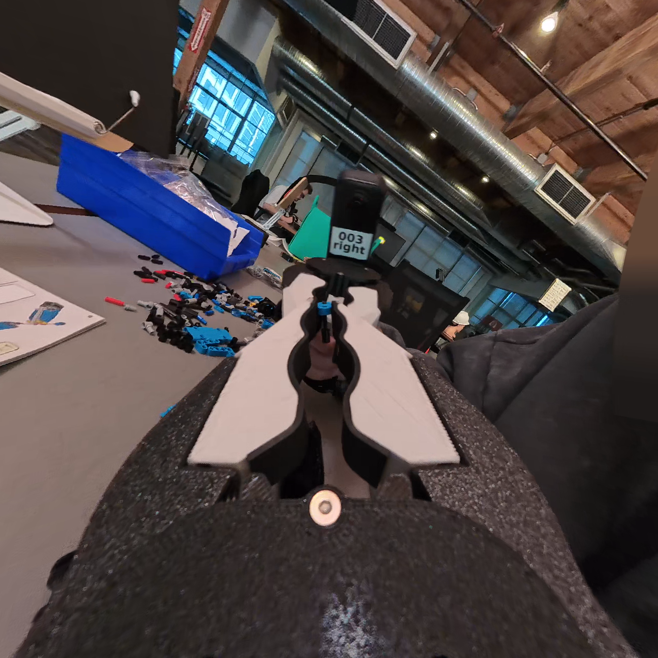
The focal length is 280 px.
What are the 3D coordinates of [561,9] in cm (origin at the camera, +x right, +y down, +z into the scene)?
(189.3, -260.9, 225.1)

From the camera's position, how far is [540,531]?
52 millimetres

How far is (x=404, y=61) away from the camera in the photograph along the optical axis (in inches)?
111.03

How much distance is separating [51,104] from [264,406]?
0.379 metres

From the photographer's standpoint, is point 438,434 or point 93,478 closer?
point 438,434

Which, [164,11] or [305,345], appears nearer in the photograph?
[305,345]

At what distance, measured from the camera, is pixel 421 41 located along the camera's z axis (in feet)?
10.580

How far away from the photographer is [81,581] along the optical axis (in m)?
0.045

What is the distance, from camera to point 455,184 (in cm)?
472.7

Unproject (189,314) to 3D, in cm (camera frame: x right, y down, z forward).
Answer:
(-18.0, -1.8, 35.5)

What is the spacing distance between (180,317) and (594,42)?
4018 mm

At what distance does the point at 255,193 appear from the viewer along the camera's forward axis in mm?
3014

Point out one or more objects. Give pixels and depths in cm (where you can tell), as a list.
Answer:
- black pin (325, 329)
- blue bin (149, 210): 43.7 cm
- grey bench (71, 391): 19.0 cm

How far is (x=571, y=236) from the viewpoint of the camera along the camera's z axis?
352.4 cm

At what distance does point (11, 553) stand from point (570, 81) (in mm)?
4226

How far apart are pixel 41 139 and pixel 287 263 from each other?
121.82 inches

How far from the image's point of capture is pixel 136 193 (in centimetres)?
42.9

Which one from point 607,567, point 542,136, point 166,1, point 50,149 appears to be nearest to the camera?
point 607,567
